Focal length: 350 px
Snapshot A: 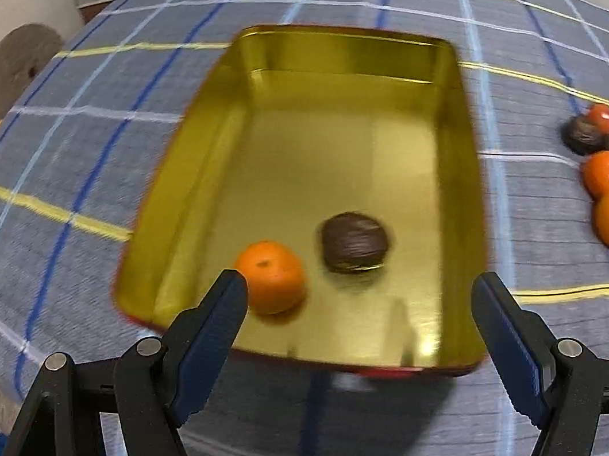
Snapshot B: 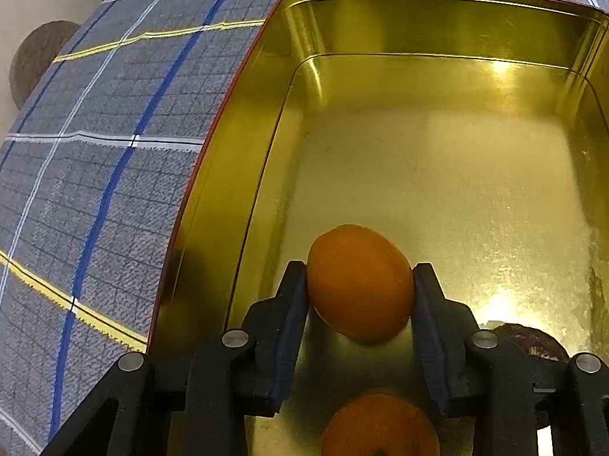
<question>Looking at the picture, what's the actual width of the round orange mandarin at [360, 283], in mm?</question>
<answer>32 millimetres or so.</answer>
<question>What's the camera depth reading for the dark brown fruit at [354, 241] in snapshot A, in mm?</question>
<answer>It's 177 millimetres away.</answer>
